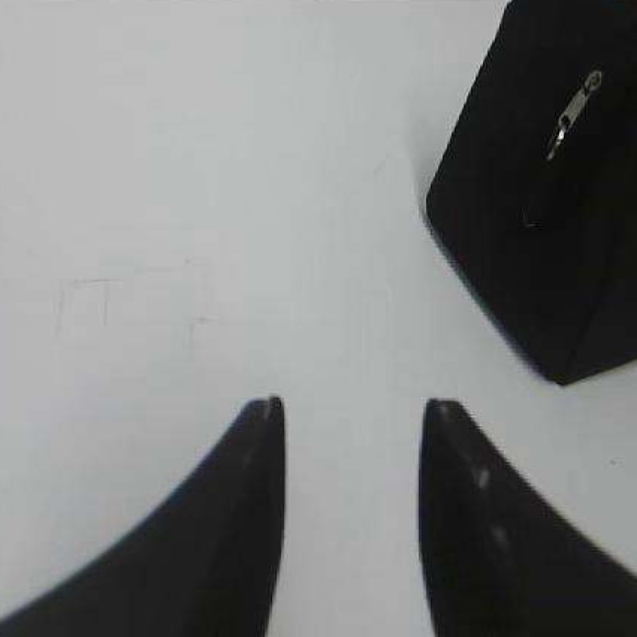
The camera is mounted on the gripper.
To line the bag near (609, 232) up with the gripper, the robot's other arm would have to move it in this image to the left.
For it to be horizontally centred in the picture, the zipper near (574, 114) would have to travel to the left.
Vertical direction of the zipper near (574, 114) from the bag near (609, 232) in the frame: up
